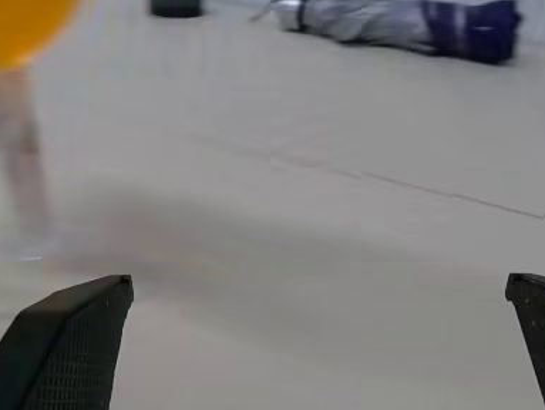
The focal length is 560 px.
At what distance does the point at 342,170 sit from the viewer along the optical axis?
29.8 centimetres

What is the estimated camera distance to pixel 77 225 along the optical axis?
0.230 metres

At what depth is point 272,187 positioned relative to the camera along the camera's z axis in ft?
0.905

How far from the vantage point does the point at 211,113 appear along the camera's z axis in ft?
1.202

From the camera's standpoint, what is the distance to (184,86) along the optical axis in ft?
1.364

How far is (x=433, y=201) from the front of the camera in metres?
0.271

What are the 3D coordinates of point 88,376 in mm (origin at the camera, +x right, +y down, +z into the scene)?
(-26, 24, 78)

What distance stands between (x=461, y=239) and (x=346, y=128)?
13.6 centimetres

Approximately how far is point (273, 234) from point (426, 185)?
0.312 ft

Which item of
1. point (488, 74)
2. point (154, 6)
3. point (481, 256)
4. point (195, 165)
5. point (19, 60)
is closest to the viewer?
point (19, 60)

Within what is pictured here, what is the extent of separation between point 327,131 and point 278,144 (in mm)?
38

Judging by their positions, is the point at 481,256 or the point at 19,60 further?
the point at 481,256

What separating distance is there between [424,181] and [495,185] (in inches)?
1.42

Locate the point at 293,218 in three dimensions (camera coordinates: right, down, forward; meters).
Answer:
(0.009, 0.006, 0.247)

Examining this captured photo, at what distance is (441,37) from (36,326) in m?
0.513

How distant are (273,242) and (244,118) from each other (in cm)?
15.2

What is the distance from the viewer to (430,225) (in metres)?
0.248

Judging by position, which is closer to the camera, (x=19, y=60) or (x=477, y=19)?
(x=19, y=60)

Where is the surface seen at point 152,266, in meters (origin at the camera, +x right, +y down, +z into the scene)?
(-0.045, 0.023, 0.208)

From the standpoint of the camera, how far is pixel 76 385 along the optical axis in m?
0.073

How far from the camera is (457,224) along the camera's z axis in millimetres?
251

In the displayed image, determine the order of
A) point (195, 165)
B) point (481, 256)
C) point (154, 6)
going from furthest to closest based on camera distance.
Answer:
point (154, 6), point (195, 165), point (481, 256)
